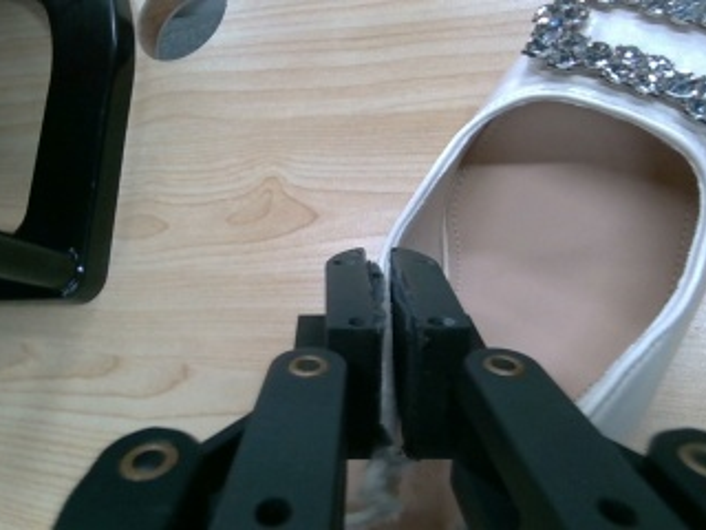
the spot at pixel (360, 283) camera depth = 9.3 cm
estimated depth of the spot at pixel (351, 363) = 7.9 cm
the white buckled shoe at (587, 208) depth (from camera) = 13.8 cm
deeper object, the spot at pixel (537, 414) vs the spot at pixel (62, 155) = the spot at pixel (62, 155)
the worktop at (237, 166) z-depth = 19.7 cm
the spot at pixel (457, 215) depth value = 16.0 cm
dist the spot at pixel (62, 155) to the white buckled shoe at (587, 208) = 21.2 cm
